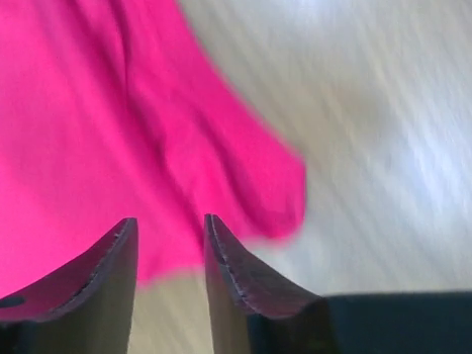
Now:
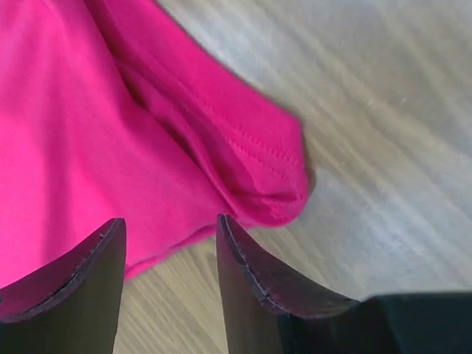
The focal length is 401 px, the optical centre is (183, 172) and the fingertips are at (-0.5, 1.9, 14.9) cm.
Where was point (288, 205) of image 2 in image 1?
[290, 224]
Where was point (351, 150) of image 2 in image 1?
[345, 190]
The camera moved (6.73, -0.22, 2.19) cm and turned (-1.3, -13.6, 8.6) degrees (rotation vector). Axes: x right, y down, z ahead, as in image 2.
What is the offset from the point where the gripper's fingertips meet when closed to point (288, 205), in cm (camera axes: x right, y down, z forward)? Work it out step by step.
Match in image 1: (290, 224)
Lens distortion: small
With the camera's turn undone = (290, 224) rotated by (1.3, 13.6, -8.6) degrees = (407, 194)
Disparity in x = 407 - 288 = 119 px
Pixels from centre = 407 - 183 = 224 px
Depth = (focal length * move right - pixels from centre * move ahead) / disparity = (401 * 6.73 - 224 * 2.19) / 119 = (2698.73 - 490.56) / 119 = 2208.17 / 119 = 18.6 cm
Right of the camera = (x - centre x) * depth / focal length = (288 - 183) * 18.6 / 401 = 4.9 cm
Down from the camera = (y - centre y) * depth / focal length = (205 - 172) * 18.6 / 401 = 1.5 cm
From the fingertips = (right, down, depth) - fingertips = (4.9, 1.5, 18.6) - (-0.5, 1.9, 14.9) = (5.4, -0.4, 3.7) cm
Between the fingers? no
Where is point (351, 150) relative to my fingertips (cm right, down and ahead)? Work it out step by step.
Match in image 1: (345, 190)
Lens distortion: small
With the camera's turn undone = (345, 190) rotated by (1.3, 13.6, -8.6) degrees = (470, 147)
Disparity in x = 470 - 351 = 119 px
Pixels from centre = 470 - 183 = 287 px
Depth = (focal length * move right - pixels from centre * move ahead) / disparity = (401 * 6.73 - 287 * 2.19) / 119 = (2698.73 - 628.53) / 119 = 2070.2 / 119 = 17.4 cm
Right of the camera = (x - centre x) * depth / focal length = (351 - 183) * 17.4 / 401 = 7.3 cm
Down from the camera = (y - centre y) * depth / focal length = (150 - 172) * 17.4 / 401 = -1.0 cm
From the fingertips = (right, down, depth) - fingertips = (7.3, -1.0, 17.4) - (-0.5, 1.9, 14.9) = (7.8, -2.9, 2.5) cm
Between the fingers? no
